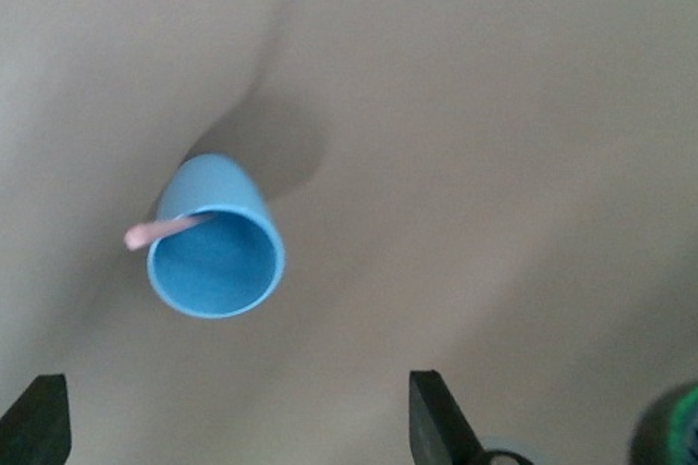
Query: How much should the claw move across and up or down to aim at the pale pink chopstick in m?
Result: Left: 0.045 m, up: 0.015 m.
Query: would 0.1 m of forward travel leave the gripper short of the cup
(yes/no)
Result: Yes.
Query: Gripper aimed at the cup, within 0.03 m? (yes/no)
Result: No.
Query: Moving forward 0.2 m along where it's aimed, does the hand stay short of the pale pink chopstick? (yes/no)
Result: No.
